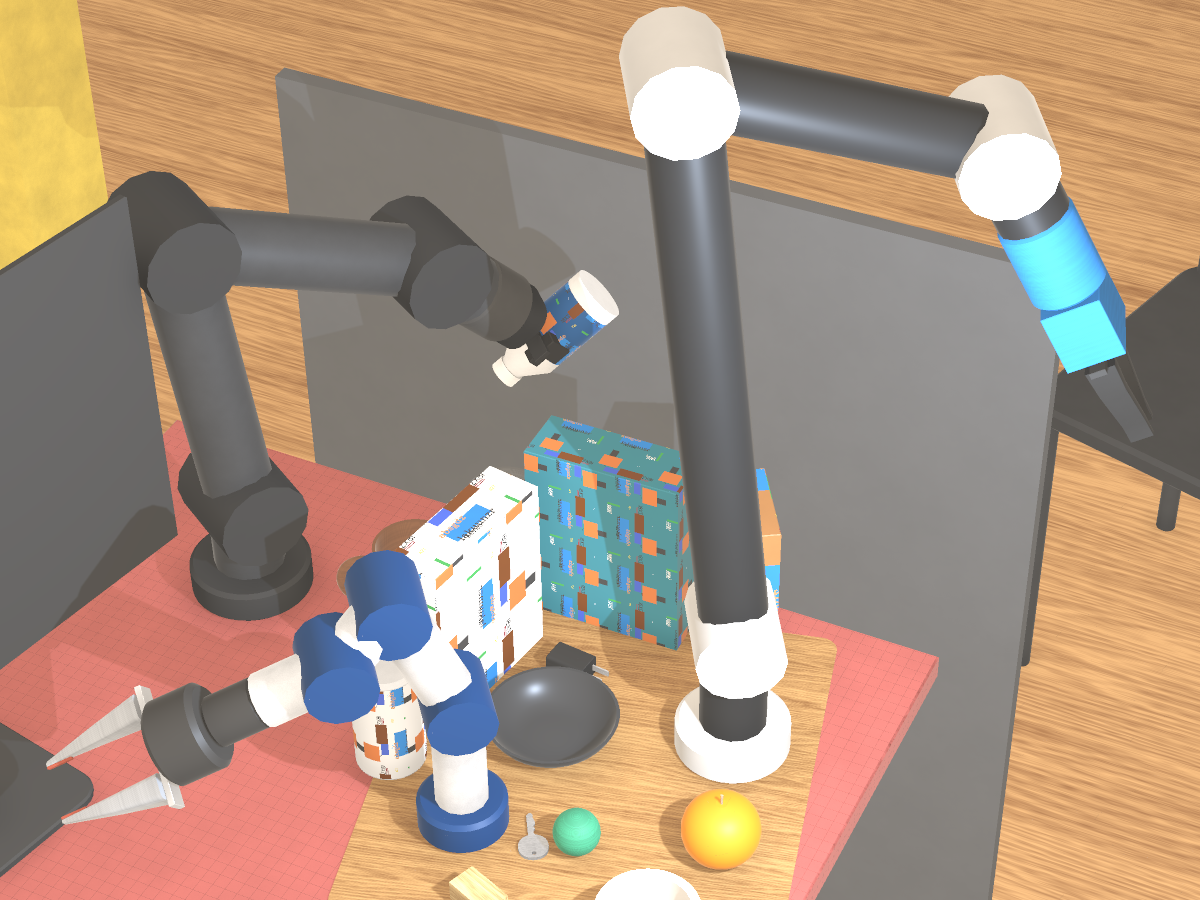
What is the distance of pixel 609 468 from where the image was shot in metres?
2.414

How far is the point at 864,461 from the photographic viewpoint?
276.0cm

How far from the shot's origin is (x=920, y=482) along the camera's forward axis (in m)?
2.742

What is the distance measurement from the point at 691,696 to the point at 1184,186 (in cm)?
243.7

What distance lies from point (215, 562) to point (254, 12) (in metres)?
2.697

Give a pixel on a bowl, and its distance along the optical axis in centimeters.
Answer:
(554, 716), 243.6 centimeters

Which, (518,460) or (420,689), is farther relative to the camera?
(518,460)

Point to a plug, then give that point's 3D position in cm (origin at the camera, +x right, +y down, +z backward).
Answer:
(573,659), at (-2.5, 19.9, -247.0)

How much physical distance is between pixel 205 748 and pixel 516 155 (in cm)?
84.2

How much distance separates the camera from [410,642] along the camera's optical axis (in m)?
2.142

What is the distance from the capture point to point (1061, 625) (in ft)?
12.086

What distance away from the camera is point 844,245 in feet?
8.543

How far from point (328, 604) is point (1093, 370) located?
2.725 feet

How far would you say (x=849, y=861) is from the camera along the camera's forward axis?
3.148 meters

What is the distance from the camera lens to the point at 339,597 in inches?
101.39

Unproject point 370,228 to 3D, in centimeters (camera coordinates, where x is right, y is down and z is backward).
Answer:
(-21.3, -20.6, -241.2)

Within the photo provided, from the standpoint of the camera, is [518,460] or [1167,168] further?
[1167,168]

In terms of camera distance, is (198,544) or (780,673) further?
(198,544)

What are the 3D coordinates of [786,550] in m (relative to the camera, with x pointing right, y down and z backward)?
(0.208, 0.112, -2.888)
